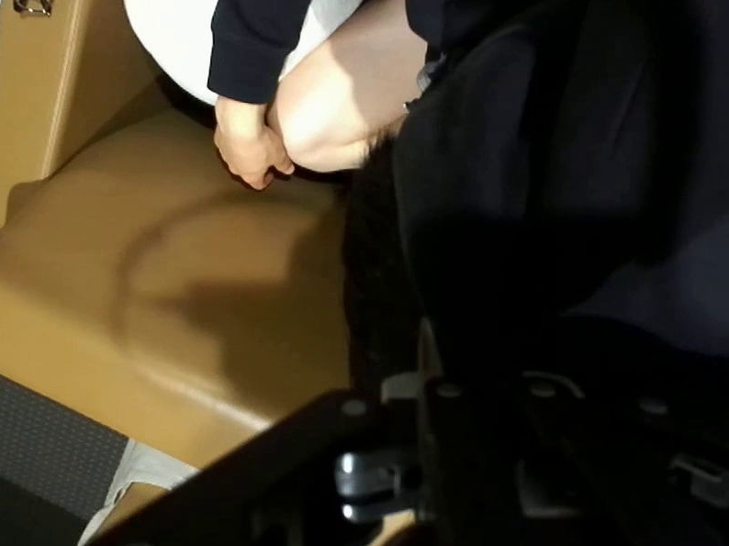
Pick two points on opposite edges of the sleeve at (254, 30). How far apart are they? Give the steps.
Physical size ≈ 8.4 cm
Edge pixels: (212, 23), (297, 39)
Apparent size = √((297 - 212)² + (39 - 23)²) = 86 px
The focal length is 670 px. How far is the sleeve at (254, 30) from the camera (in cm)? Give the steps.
Distance from the camera = focal length × physical size / apparent size = 670 × 8.4 / 86 = 65.4 cm
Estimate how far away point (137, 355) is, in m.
0.739
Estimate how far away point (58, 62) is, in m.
0.771
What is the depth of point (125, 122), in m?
0.941
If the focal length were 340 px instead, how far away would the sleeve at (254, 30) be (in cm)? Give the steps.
Distance from the camera = focal length × physical size / apparent size = 340 × 8.4 / 86 = 33.2 cm
